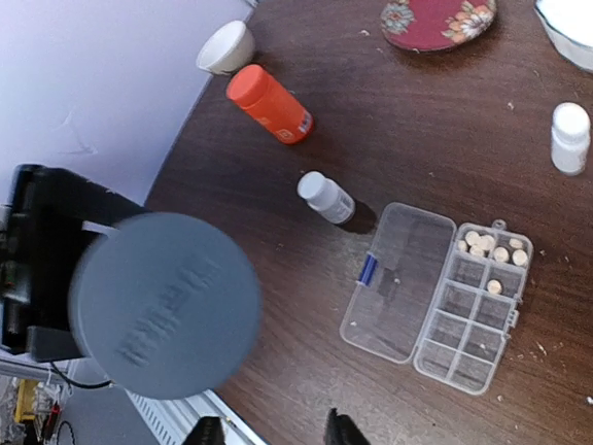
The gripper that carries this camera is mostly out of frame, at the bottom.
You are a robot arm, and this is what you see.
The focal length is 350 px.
the white bottle near (326, 198) L/R of the gripper: right
the orange bottle near (253, 88) lateral position vs fingertips: left: 1.9 cm
lens-to-white bottle near (326, 198) distance: 32.3 cm
